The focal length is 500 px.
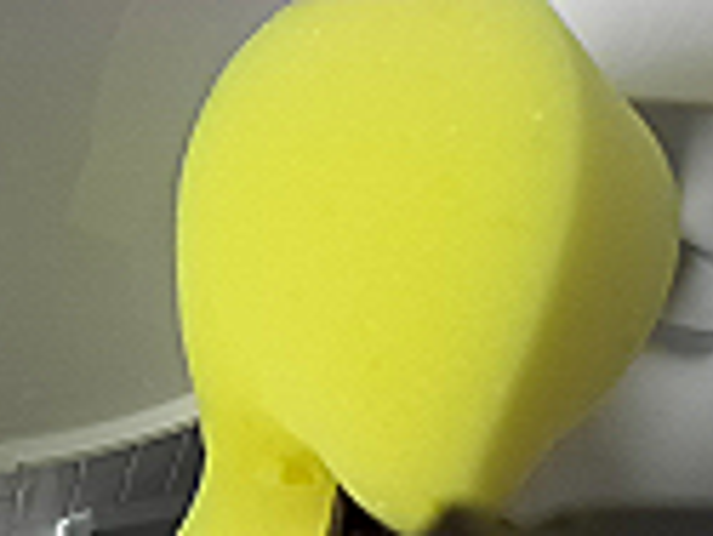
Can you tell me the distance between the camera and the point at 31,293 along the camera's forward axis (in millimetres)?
260

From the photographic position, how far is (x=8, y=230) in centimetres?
24.2

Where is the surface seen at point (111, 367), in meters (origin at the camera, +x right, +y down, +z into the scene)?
(-0.154, 0.063, 0.296)

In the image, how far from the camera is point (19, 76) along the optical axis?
217 millimetres

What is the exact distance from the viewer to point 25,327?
266mm

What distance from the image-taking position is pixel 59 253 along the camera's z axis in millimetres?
255

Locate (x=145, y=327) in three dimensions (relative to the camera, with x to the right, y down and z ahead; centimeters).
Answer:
(-13.4, 3.8, 30.4)

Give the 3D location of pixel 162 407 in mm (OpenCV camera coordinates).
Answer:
(-126, 91, 309)

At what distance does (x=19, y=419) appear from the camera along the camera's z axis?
0.884ft

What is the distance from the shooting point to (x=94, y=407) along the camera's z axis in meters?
0.294

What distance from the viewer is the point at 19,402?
0.268 metres

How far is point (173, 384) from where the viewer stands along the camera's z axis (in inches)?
12.65

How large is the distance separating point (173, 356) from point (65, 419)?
7.4cm

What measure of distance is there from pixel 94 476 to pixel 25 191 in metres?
0.613
